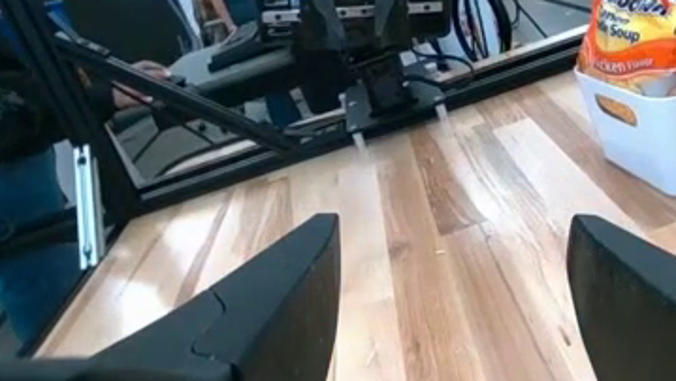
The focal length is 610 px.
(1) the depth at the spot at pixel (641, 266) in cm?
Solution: 8.0 cm
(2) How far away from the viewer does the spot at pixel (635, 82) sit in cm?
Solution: 41.2 cm
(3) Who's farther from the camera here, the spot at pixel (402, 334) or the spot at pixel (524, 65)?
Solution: the spot at pixel (524, 65)
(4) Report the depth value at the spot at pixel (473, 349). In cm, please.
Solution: 32.7 cm
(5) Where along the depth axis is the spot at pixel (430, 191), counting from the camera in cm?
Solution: 50.7 cm
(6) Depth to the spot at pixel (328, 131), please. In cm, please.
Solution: 70.7 cm
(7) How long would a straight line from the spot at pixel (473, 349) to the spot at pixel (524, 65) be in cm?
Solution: 45.1 cm
